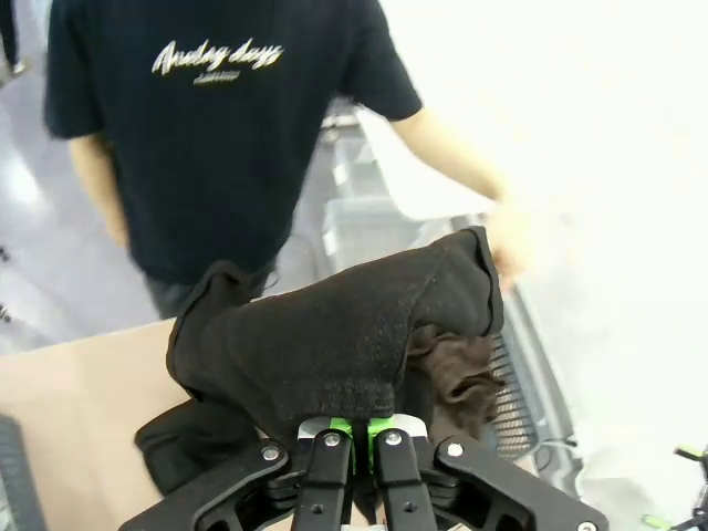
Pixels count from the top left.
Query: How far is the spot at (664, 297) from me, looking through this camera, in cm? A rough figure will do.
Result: 120
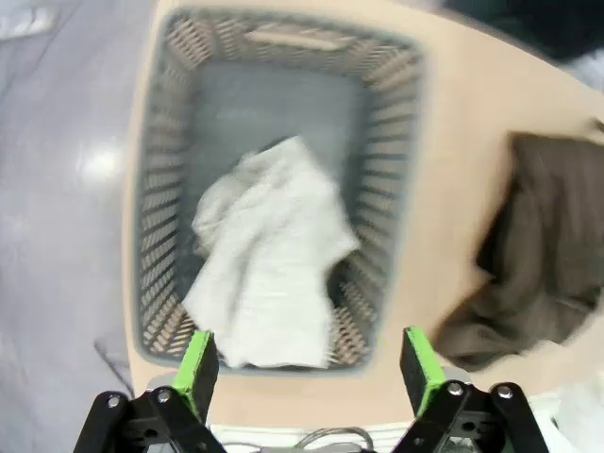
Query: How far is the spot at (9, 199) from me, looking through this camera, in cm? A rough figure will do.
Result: 114
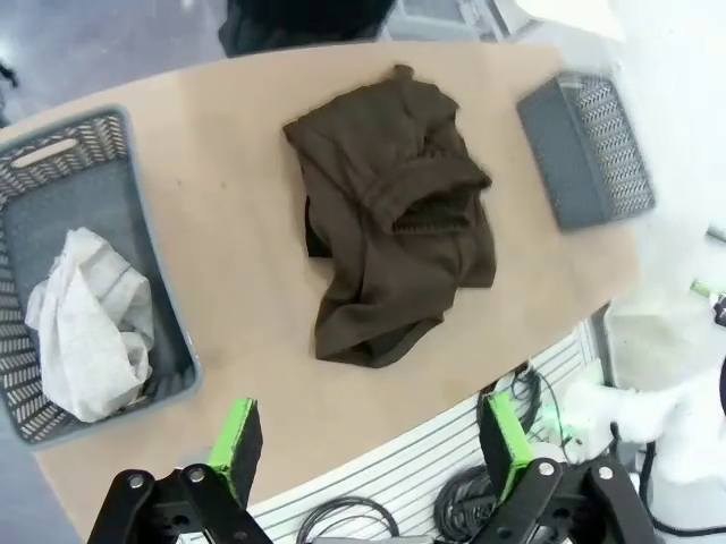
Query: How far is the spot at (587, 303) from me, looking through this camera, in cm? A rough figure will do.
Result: 73
